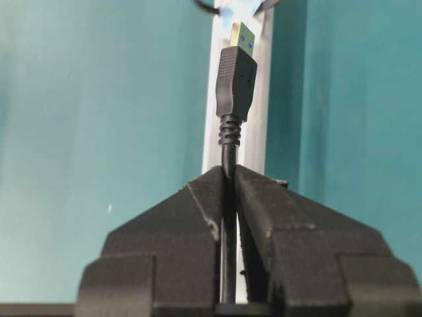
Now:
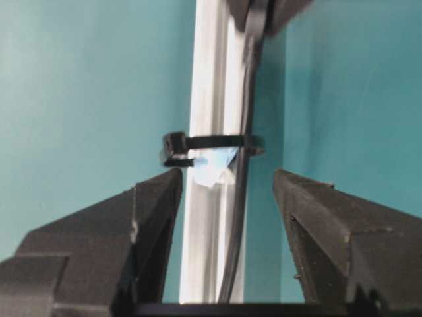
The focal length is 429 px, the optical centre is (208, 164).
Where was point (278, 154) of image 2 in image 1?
[300, 27]
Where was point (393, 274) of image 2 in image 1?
on the gripper
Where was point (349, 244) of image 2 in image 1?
on the gripper
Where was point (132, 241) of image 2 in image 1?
on the gripper
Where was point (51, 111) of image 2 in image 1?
out of view
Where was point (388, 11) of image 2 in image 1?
out of view
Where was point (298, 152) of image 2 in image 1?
[320, 25]
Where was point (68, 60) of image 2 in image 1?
out of view
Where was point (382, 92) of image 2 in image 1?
out of view
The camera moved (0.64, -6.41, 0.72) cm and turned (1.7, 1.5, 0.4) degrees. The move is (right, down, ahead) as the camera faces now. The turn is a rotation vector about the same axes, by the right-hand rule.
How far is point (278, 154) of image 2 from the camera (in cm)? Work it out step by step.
Match in image 1: (300, 27)
Lens distortion: small
Corrected for the turn = (300, 27) rotated by (-1.7, -1.5, -0.4) degrees = (287, 41)
Parallax in y = 41 - 154 = -113 px
Pixels from centre = 41 - 164 = -123 px
Depth = (focal length · move down - pixels from centre · move ahead) / parallax = (429 · (-6.41) - (-123) · 0.72) / (-113) = (-2749.89 - (-88.56)) / (-113) = -2661.33 / (-113) = 23.6 cm
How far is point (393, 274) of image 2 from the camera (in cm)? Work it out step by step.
Match in image 1: it moves with the camera, so can't triangulate
Estimated depth ≈ 7.8 cm
